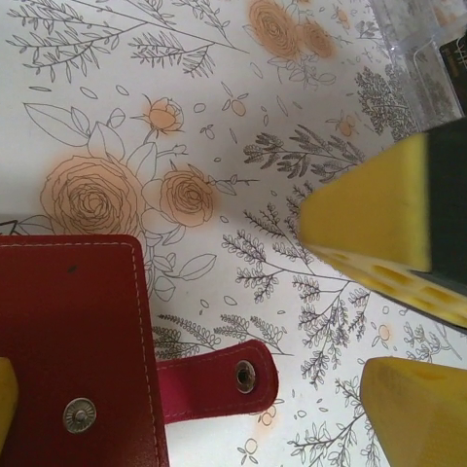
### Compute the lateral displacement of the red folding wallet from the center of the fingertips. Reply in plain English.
Something like 0.043 m to the left.

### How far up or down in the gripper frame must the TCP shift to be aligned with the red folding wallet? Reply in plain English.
Shift 0.007 m up to line up.

